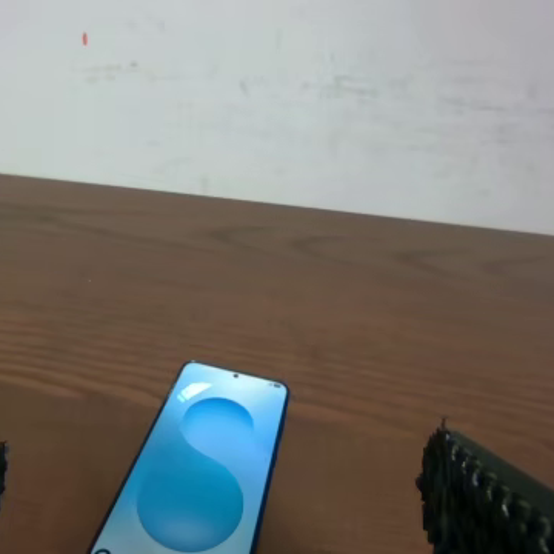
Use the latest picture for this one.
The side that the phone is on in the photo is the left.
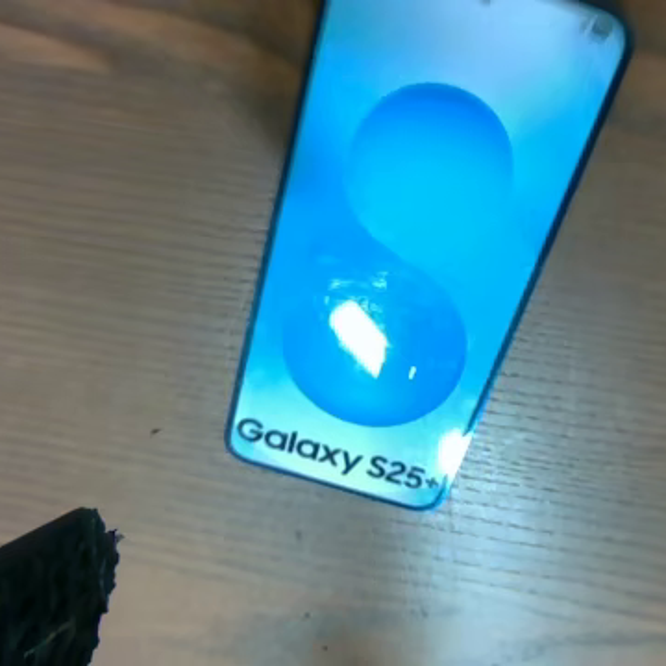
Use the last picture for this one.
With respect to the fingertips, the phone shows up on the right side of the frame.
